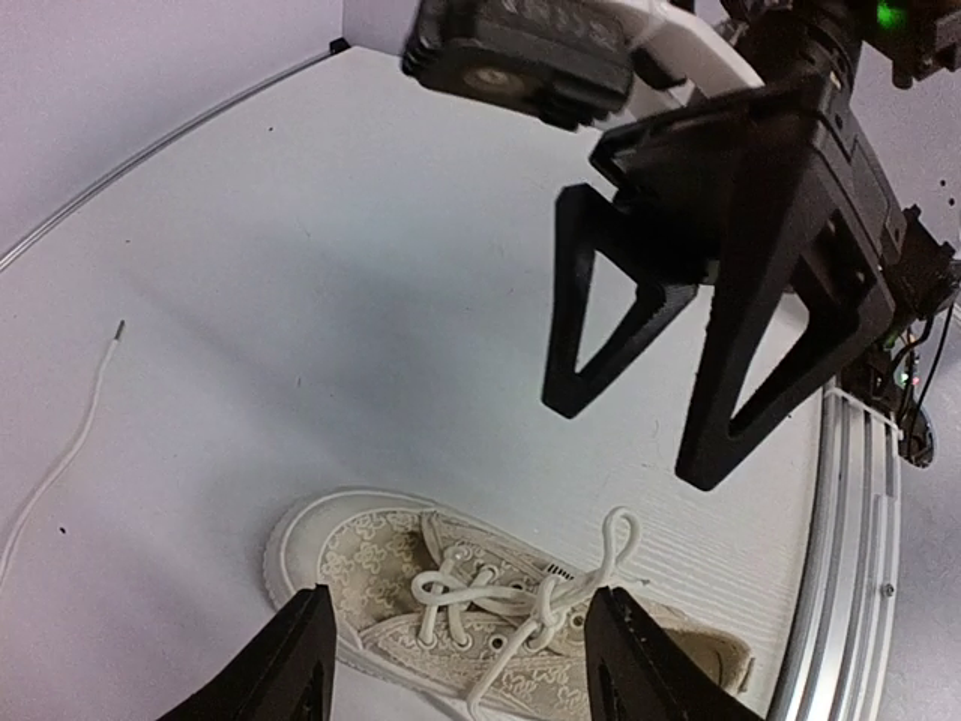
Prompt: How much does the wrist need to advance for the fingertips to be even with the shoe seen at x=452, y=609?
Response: That'd be 7.5 centimetres.

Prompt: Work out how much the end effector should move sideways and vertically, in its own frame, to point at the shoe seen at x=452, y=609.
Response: Move 0.7 centimetres left and 10.4 centimetres down.

